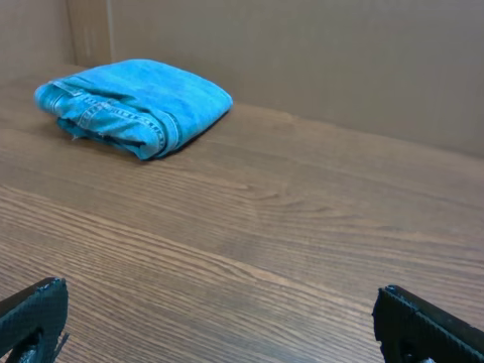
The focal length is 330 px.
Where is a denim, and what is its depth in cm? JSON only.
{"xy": [134, 104], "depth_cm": 42.8}
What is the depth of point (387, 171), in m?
0.477
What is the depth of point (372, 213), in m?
0.395
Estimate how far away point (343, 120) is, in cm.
58.8
